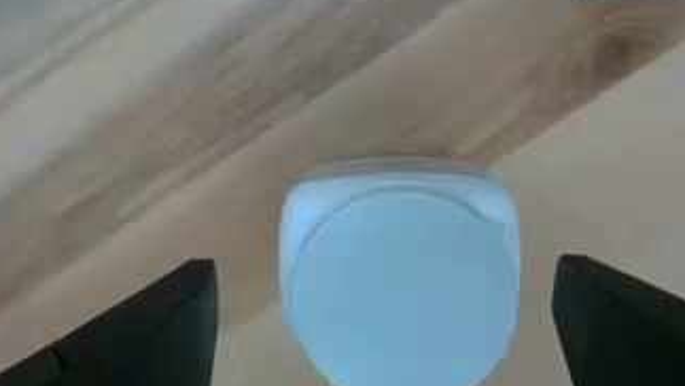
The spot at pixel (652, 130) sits 19.6 centimetres from the camera.
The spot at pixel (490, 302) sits 12.6 centimetres from the camera.
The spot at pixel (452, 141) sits 19.9 centimetres from the camera.
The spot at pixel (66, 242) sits 20.7 centimetres from the camera.
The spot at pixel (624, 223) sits 20.0 centimetres from the camera.
